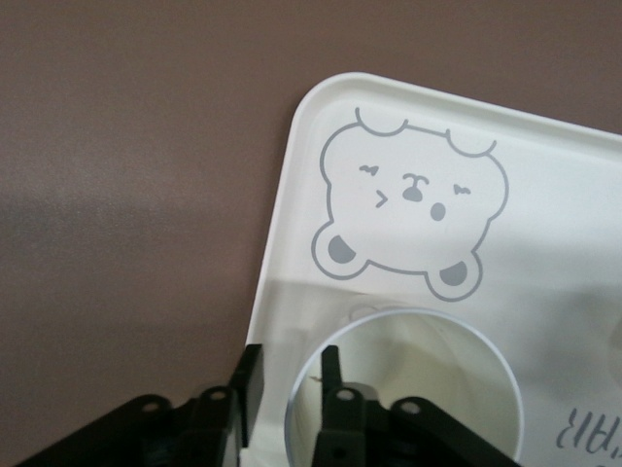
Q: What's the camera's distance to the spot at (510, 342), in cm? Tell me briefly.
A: From the lens, the spot at (510, 342) is about 20.7cm away.
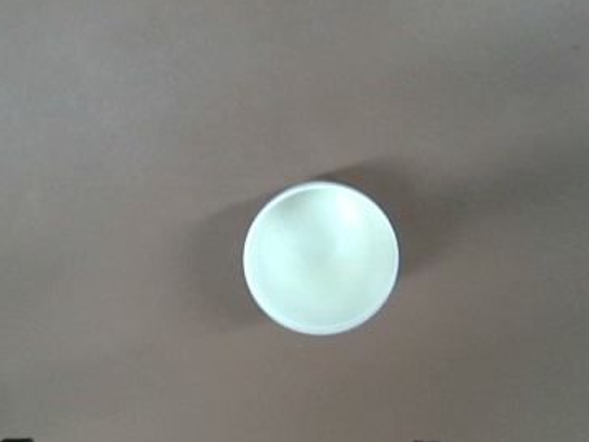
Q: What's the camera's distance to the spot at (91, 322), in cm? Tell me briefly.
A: From the lens, the spot at (91, 322) is about 41.0cm away.
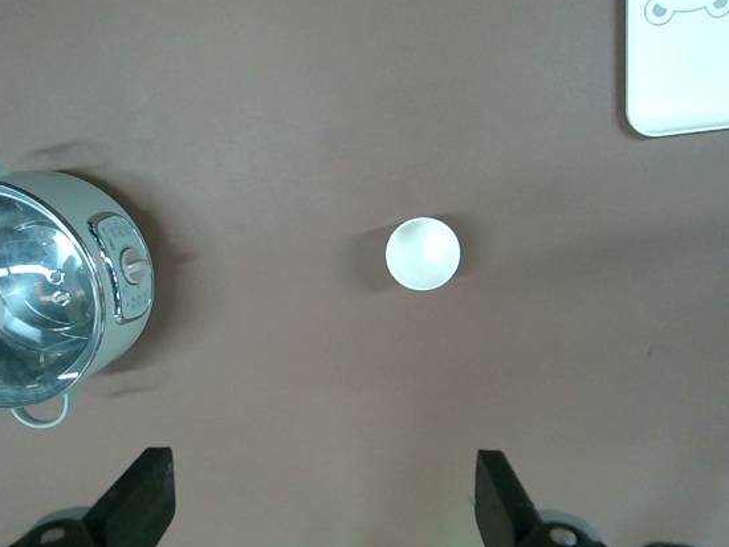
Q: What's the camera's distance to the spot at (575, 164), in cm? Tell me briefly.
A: From the lens, the spot at (575, 164) is about 59.6cm away.
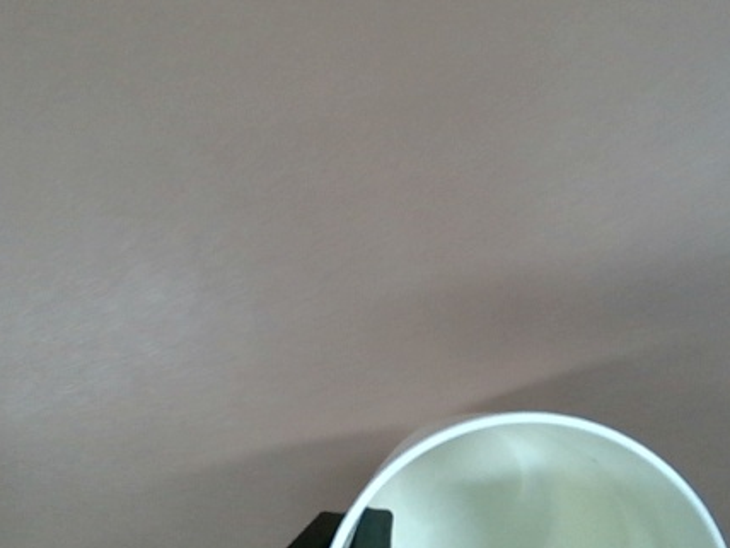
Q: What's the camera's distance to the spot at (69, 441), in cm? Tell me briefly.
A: From the lens, the spot at (69, 441) is about 23.4cm away.
